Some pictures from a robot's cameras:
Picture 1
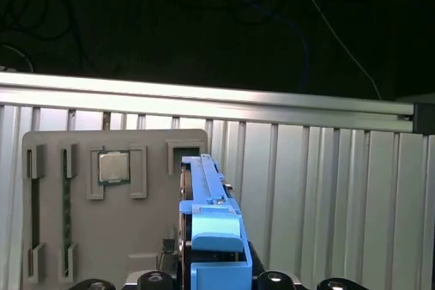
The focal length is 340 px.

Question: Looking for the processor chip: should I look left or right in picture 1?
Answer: Left

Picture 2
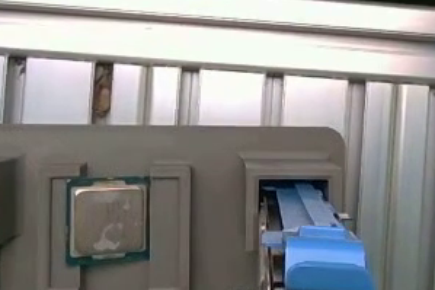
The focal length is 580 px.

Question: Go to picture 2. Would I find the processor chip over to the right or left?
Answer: Left

